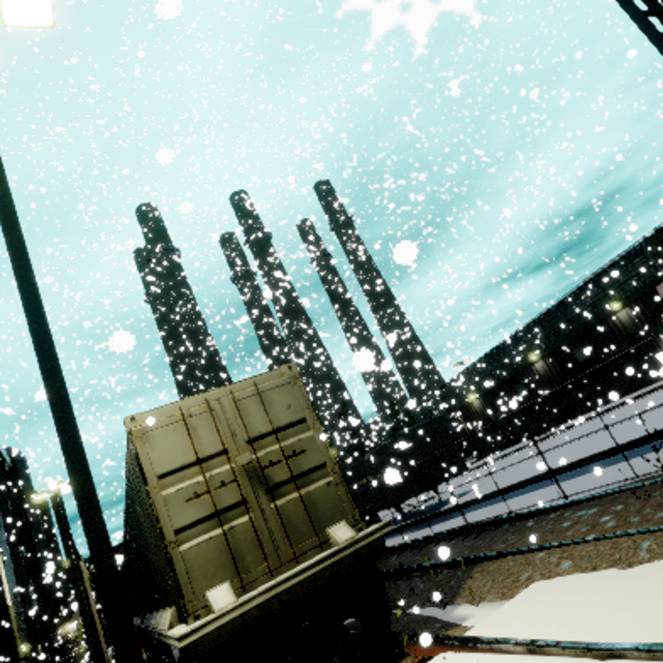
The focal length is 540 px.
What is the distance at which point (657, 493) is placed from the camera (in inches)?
309

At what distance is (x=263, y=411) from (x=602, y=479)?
29.7ft

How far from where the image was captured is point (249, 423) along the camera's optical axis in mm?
7978

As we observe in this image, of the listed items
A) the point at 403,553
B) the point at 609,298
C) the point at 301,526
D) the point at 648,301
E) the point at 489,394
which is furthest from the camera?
the point at 489,394

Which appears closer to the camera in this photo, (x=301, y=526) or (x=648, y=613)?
(x=648, y=613)

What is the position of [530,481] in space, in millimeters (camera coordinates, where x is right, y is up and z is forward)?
(6873, -5104, 18574)

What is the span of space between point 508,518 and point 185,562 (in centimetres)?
743

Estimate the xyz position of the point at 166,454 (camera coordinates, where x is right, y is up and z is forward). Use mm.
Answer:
(-2163, -1607, 7465)

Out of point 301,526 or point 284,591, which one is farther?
point 301,526

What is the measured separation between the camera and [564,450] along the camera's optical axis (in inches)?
849

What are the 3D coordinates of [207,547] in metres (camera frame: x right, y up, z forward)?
(-1.54, -2.70, 7.15)

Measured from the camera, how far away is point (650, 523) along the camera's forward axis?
6.65 m

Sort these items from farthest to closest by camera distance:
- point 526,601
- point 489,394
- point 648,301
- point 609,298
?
point 489,394 > point 609,298 > point 648,301 > point 526,601

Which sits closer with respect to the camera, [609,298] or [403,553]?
[403,553]

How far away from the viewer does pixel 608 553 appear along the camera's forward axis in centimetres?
639

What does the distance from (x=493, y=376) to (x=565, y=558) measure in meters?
42.4

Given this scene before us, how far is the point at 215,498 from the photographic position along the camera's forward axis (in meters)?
7.42

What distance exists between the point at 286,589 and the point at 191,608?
1.14 m

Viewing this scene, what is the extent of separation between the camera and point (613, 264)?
1358 inches

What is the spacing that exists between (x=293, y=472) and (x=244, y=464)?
72 cm

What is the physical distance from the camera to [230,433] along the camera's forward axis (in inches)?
308

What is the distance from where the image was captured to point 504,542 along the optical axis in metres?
10.2

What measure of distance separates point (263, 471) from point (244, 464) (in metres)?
0.28
